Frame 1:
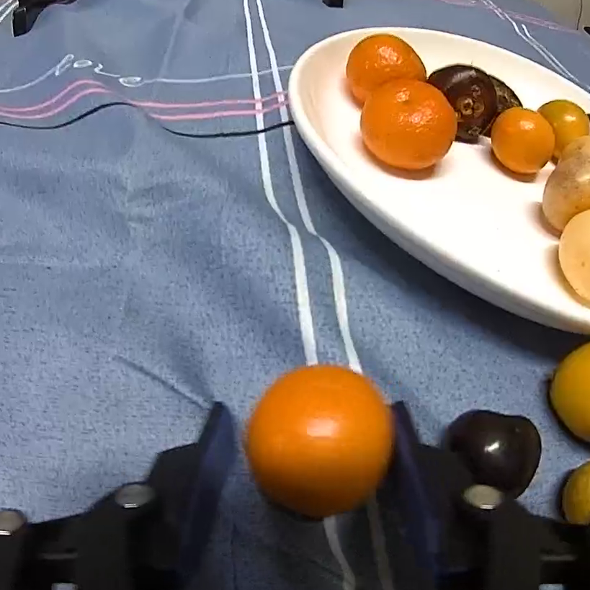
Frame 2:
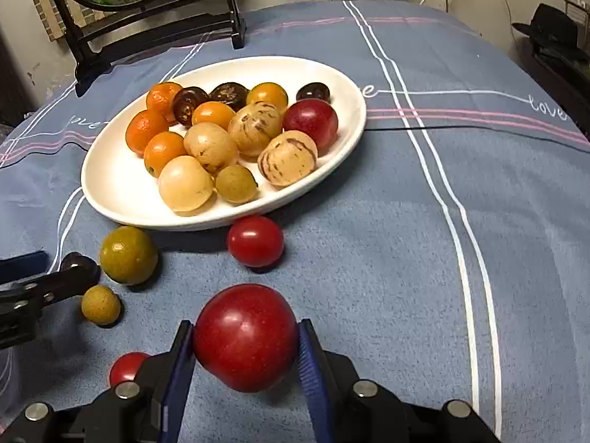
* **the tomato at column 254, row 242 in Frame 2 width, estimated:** 0.033 m.
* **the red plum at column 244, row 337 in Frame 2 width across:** 0.038 m.
